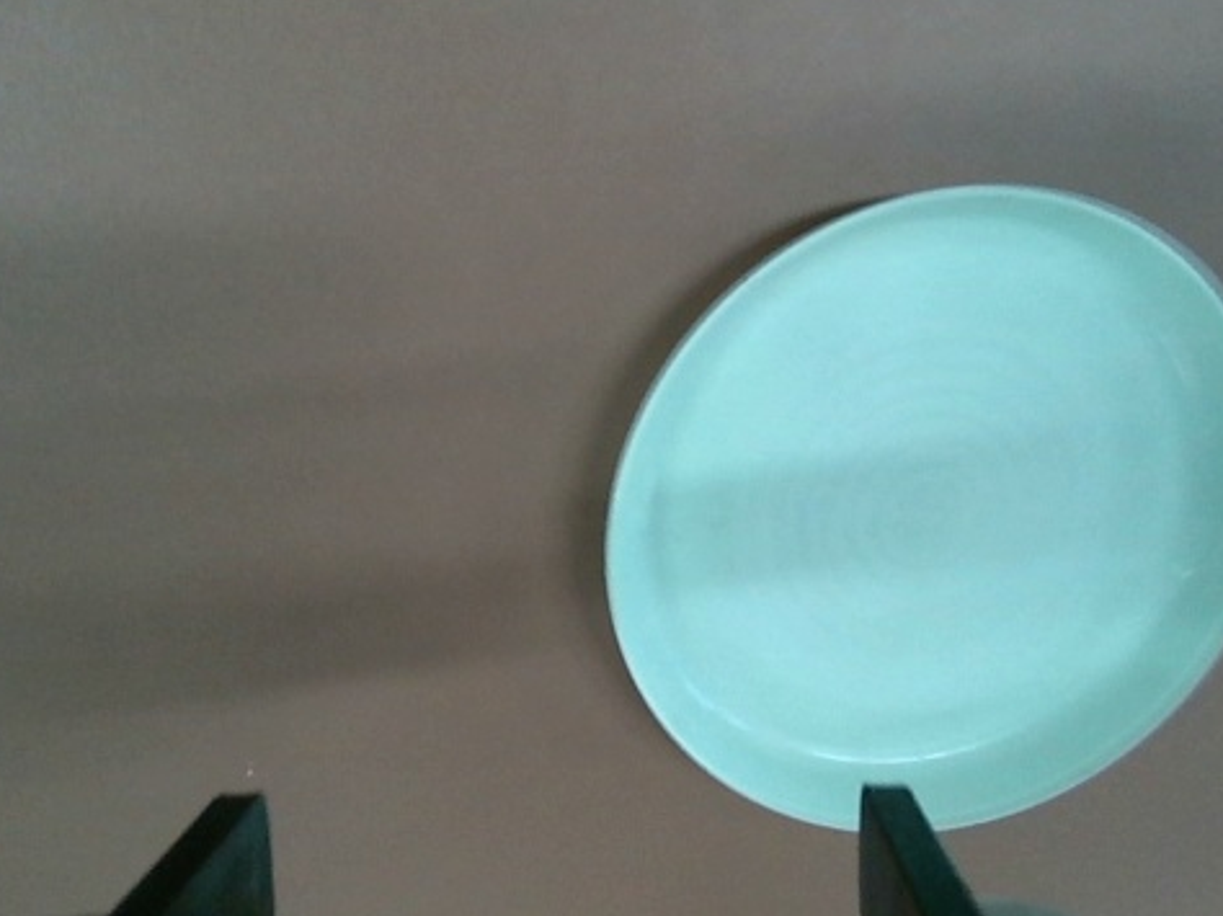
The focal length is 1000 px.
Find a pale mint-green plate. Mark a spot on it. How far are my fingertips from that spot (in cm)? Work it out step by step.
Where the fingertips would meet: at (569, 809), depth ≈ 16.4 cm
Pale mint-green plate: at (943, 517), depth ≈ 27.8 cm
Ahead = object depth - fingertip depth = 27.8 - 16.4 = 11.4 cm
Right of the fingertips ≈ 9.7 cm
Down from the fingertips ≈ -3.8 cm
Total distance = √(ahead² + right² + down²) = √(11.4² + 9.7² + (-3.8)²) = 15.4 cm
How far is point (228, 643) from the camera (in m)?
0.26
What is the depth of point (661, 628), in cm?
27.5
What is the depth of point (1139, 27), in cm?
24.5
